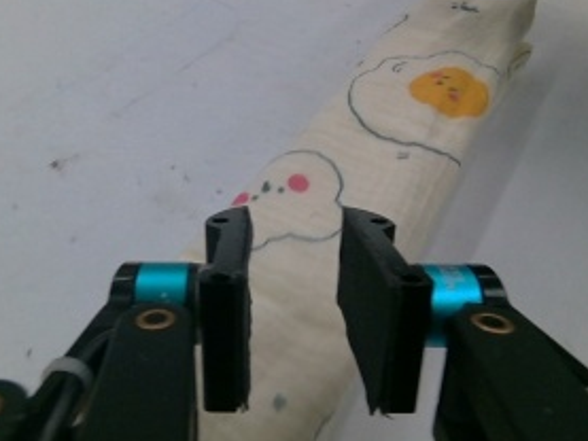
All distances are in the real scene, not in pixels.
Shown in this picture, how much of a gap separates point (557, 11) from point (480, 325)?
0.37 m

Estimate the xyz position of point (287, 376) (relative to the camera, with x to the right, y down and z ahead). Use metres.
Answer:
(-0.002, 0.040, 0.119)

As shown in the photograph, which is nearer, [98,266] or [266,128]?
[98,266]

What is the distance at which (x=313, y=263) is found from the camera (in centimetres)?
15.2

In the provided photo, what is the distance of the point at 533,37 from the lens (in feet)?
1.07

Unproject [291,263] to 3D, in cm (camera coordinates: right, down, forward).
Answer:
(-0.1, 1.4, 15.1)

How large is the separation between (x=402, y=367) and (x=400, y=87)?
167mm

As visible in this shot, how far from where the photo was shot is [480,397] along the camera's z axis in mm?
62

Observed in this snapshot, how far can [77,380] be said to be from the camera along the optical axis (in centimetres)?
6.0

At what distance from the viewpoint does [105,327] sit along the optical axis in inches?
2.77

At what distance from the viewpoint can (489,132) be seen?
0.26 meters

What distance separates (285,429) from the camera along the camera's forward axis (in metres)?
0.11

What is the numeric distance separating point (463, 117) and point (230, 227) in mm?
155

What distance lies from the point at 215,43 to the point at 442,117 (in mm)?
144

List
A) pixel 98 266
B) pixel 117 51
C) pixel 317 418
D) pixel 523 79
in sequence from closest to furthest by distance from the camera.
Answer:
pixel 317 418, pixel 98 266, pixel 117 51, pixel 523 79

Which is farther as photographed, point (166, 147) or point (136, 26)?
point (136, 26)

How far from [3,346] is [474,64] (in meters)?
0.23

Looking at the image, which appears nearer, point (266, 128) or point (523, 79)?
point (266, 128)

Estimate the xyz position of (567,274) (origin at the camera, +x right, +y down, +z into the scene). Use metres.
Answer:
(0.114, 0.023, 0.204)

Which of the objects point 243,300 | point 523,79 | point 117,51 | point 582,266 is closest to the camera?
point 243,300

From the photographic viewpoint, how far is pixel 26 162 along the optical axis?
19.7 centimetres

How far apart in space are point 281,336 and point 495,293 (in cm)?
6.4

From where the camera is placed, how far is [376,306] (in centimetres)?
8.2
